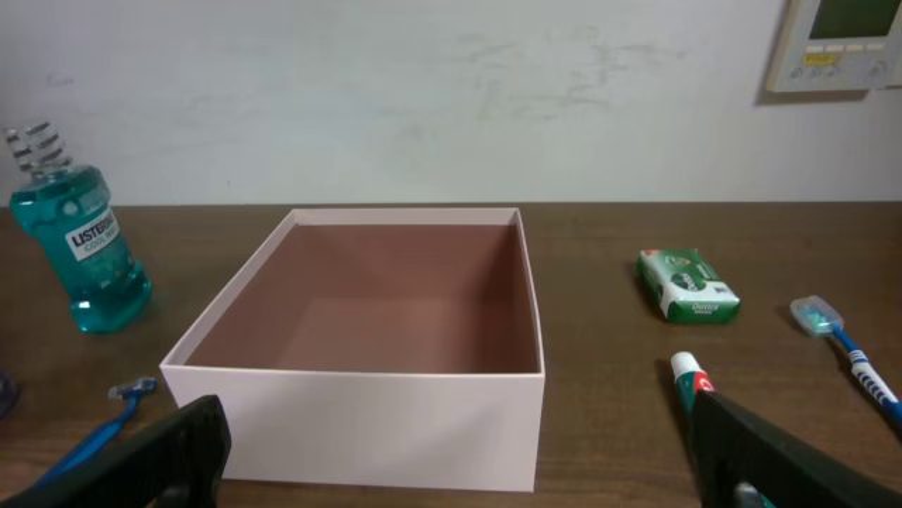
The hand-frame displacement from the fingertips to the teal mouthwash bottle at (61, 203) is 12.0 inches to the left, 1.6 inches down and 10.4 inches forward.
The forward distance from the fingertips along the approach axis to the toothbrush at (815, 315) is 9.7 inches.
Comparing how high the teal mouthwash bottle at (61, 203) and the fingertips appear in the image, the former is higher.
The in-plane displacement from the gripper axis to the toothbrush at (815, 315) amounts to 11.8 inches to the right and 5.1 inches down.
